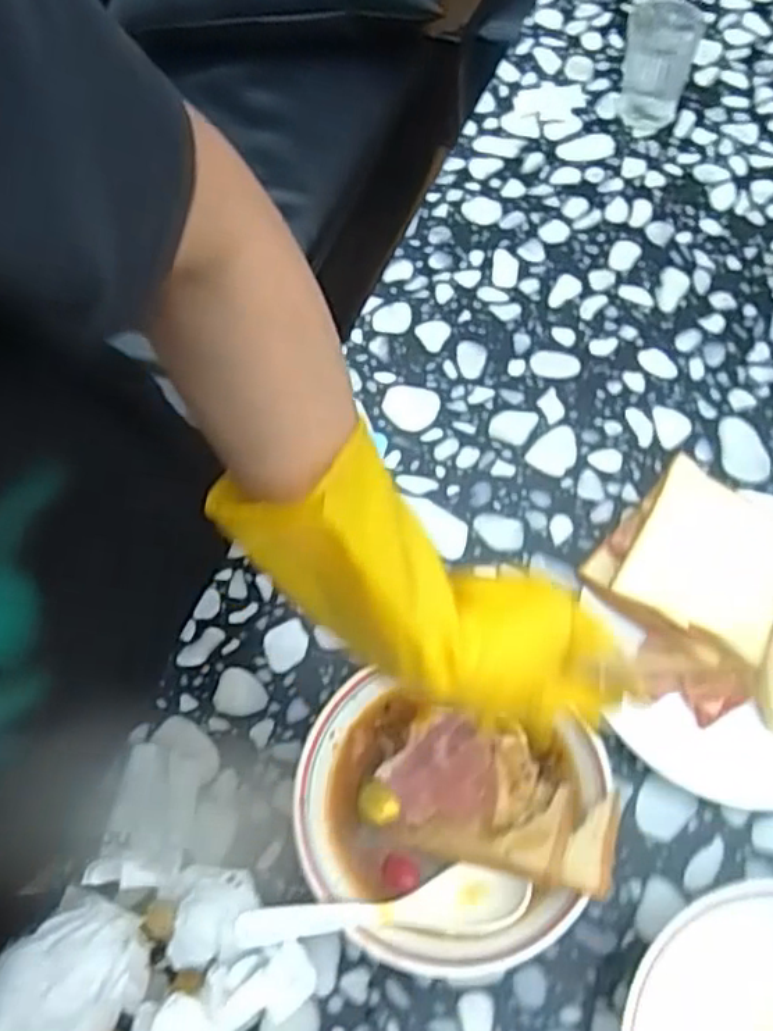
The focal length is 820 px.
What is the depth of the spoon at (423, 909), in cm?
47.8
